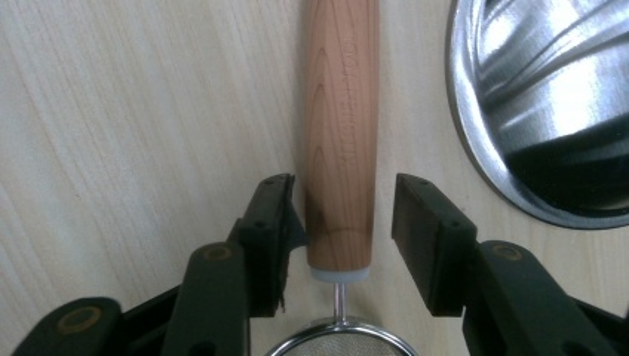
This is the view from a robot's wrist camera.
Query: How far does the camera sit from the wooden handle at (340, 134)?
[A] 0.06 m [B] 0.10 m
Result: [B]
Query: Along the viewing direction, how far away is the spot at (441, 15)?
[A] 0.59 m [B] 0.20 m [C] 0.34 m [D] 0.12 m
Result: [D]
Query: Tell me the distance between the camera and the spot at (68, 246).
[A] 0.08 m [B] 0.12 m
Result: [B]
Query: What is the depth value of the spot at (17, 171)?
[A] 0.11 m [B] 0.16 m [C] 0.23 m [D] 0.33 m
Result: [A]
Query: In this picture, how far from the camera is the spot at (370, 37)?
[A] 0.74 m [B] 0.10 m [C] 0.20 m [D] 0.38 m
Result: [B]
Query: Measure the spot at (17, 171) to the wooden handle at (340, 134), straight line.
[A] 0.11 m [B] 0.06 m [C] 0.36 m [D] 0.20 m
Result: [A]
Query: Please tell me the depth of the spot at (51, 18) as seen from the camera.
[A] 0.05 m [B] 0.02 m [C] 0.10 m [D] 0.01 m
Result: [C]
